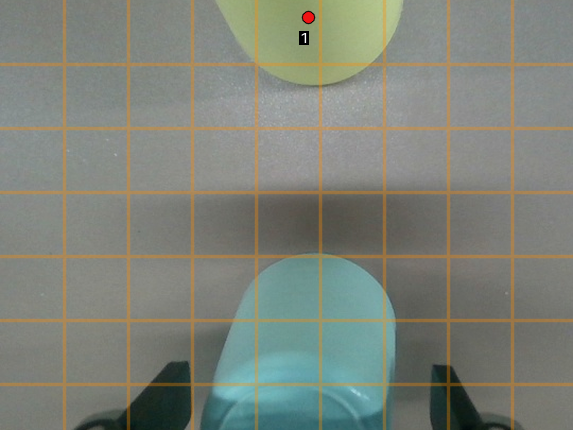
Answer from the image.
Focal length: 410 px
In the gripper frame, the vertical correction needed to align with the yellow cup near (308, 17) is 12.3 cm up.
